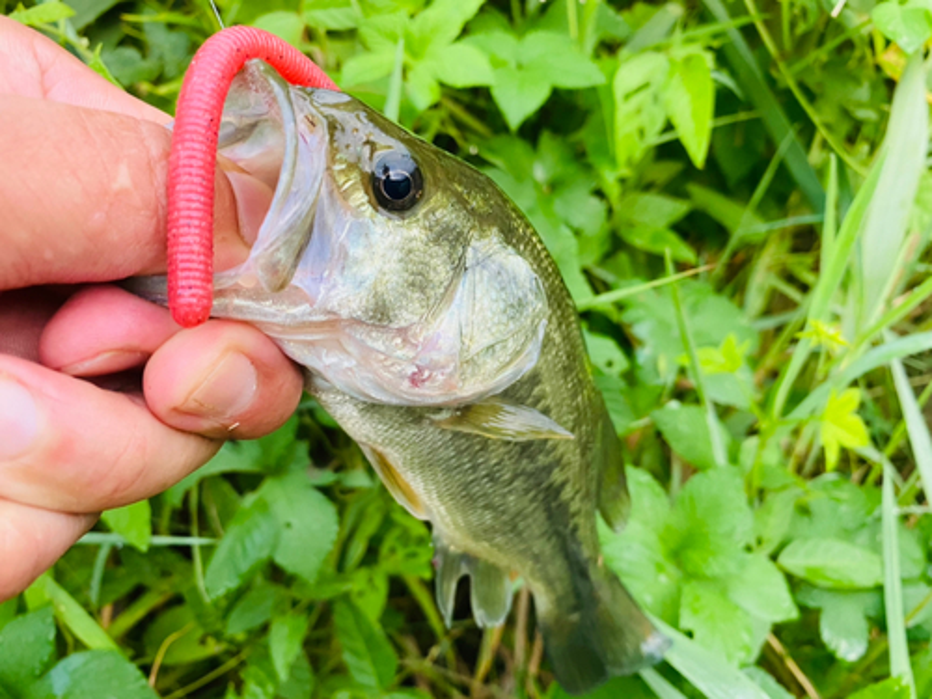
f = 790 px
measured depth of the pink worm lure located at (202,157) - 0.11 meters
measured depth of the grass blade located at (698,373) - 0.20 meters
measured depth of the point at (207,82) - 0.11 meters
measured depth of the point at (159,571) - 0.21 meters
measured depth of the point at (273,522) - 0.18 meters
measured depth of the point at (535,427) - 0.14 meters
